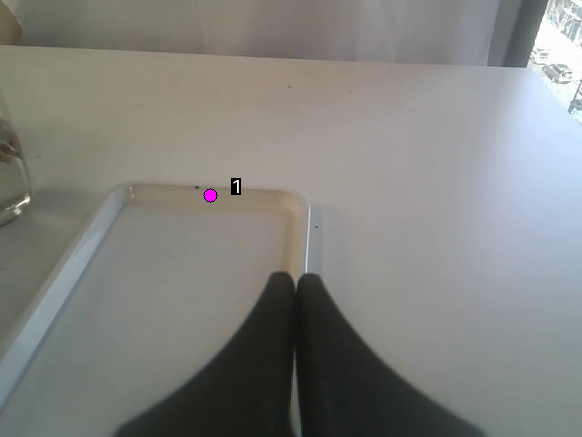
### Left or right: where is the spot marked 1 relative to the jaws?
left

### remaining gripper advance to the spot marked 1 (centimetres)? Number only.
28.7

